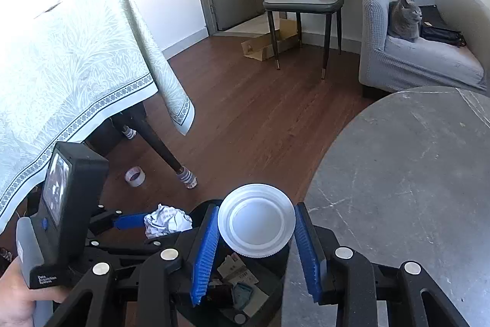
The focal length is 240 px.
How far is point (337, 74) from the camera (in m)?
1.280
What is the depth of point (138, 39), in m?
0.430
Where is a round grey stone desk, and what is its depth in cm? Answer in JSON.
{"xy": [449, 196], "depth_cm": 14.4}
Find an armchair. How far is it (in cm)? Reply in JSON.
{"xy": [429, 62], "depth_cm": 70.8}
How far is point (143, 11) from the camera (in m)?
1.510
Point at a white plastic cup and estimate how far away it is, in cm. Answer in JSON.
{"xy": [257, 221], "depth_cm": 12.3}
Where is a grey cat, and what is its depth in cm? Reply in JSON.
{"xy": [406, 17], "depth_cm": 66.7}
